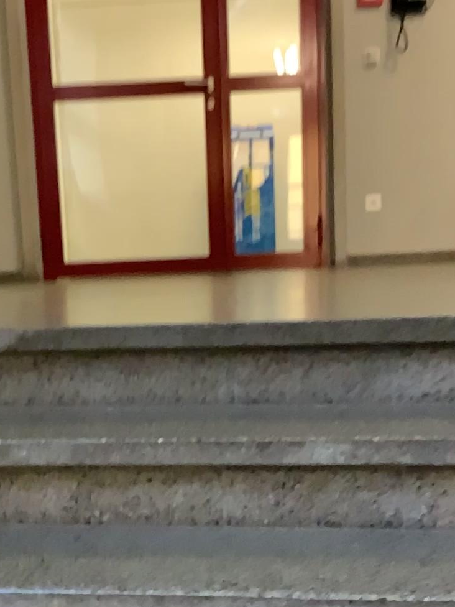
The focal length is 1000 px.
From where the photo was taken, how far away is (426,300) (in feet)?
7.56

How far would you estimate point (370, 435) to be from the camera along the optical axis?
166 cm

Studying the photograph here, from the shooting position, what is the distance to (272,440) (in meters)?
1.69

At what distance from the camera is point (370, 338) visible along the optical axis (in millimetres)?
2016

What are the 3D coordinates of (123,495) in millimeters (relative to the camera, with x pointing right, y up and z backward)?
(-186, -345, -1762)

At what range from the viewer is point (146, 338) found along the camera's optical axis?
2122mm

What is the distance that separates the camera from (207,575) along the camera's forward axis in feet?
4.93

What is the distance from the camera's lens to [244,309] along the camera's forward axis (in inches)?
103

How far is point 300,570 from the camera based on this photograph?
151cm

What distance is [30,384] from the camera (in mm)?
1989
